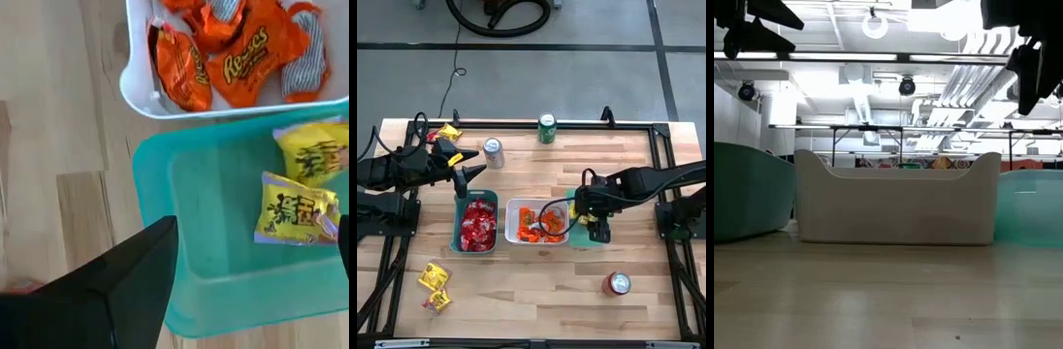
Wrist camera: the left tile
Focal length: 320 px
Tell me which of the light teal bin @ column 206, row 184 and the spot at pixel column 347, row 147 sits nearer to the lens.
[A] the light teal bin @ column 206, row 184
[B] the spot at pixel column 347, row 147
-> B
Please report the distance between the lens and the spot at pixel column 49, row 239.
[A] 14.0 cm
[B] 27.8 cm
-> B
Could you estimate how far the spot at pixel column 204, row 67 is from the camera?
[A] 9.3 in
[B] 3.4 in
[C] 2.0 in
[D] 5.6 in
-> A
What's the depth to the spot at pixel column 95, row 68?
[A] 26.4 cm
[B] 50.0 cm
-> A
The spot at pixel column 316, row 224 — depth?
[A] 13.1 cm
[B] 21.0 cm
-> B
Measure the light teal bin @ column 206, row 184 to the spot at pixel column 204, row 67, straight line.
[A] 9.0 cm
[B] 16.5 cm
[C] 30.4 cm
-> A
